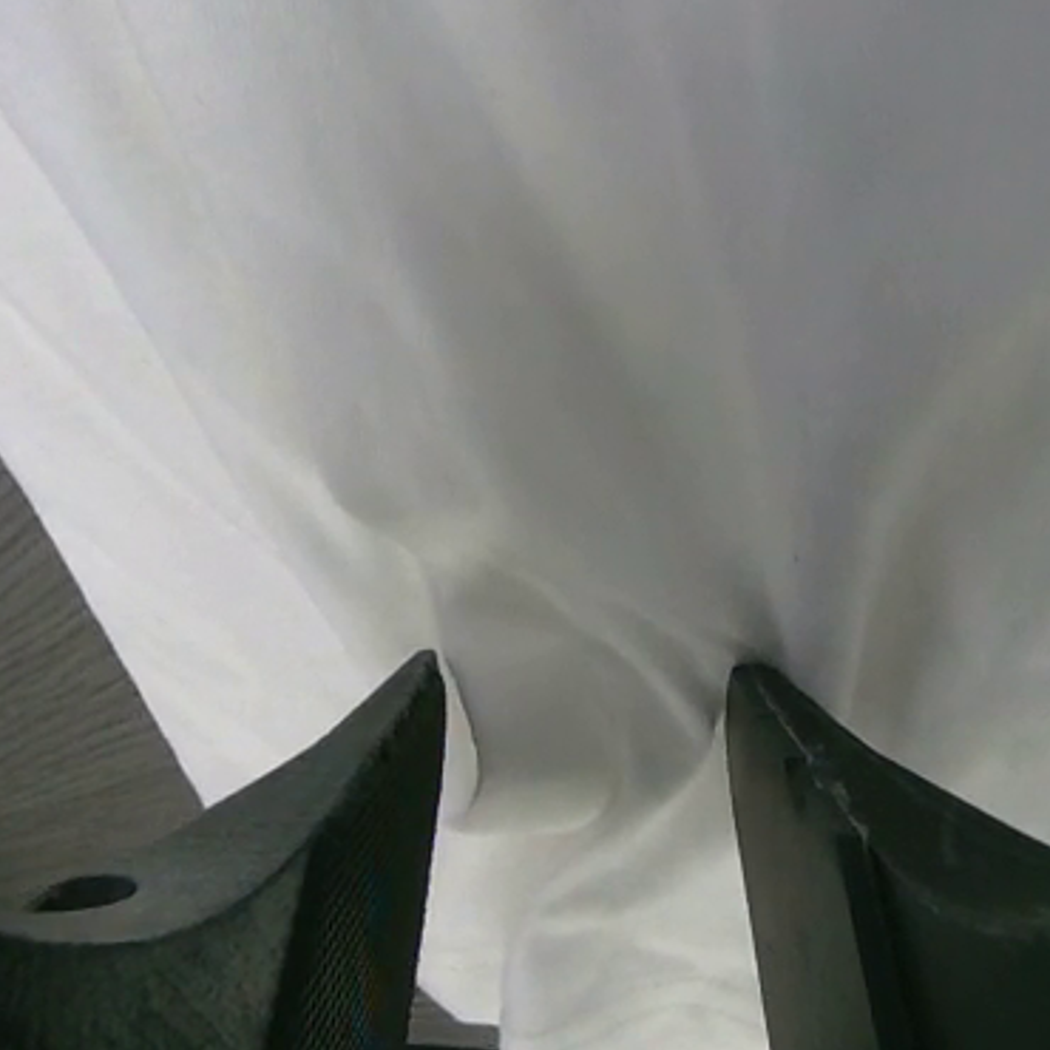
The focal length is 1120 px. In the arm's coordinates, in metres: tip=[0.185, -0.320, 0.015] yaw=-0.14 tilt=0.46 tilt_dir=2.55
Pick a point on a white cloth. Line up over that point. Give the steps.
White cloth: pixel (943, 285)
Spot straight below the gripper: (607, 667)
Error right in the image ≈ 0.032 m
Error up in the image ≈ 0.059 m
Image right, in the arm's axes = (cos(yaw), sin(yaw)) = (cos(-0.14), sin(-0.14)) = (0.990, -0.140)
Image up, in the arm's axes = (-sin(yaw), cos(yaw)) = (0.140, 0.990)
Move = error right × image right + error up × image up = 0.032 × (0.990, -0.140) + 0.059 × (0.140, 0.990) = (0.040, 0.054) m
Target = tip + move = (0.185, -0.320) + (0.040, 0.054) = (0.225, -0.266) m
Distance to move = √(0.040² + 0.054²) = 0.067 m
Lined up before moving (within 0.02 m)? 0.067 ≥ 0.02, so no
